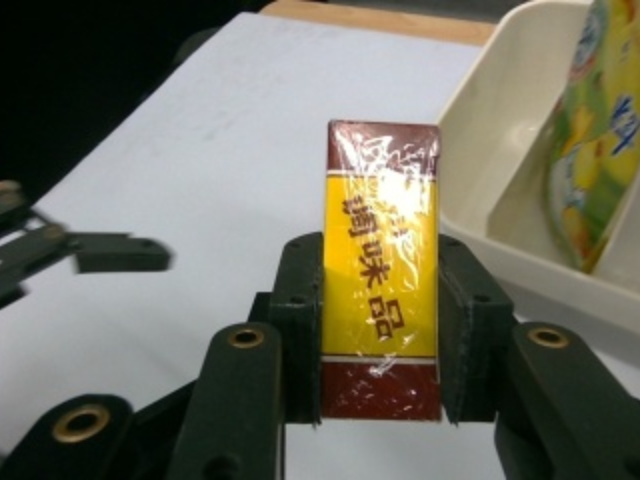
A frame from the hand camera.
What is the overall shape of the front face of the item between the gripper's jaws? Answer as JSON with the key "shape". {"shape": "rectangle"}
Between the spot at pixel 615,145 and the box at 383,309, how far is it? 0.148 meters
In the actual world, the spot at pixel 97,217 is how far from the spot at pixel 511,191? 0.341 meters
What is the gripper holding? A yellow and brown box
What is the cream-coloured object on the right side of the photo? A plastic bin
What is the depth value of the box at 383,309? 0.091 meters
